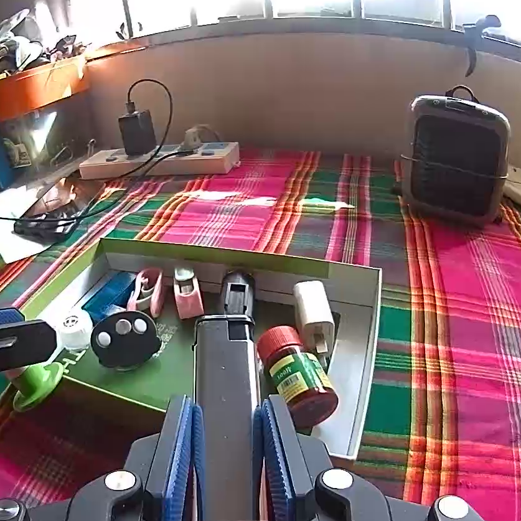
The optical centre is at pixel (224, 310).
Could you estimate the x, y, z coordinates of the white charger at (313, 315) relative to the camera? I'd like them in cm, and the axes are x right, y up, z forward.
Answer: [5.4, -0.3, 22.3]
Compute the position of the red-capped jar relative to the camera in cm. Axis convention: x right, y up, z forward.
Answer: [4.4, -4.3, 18.5]
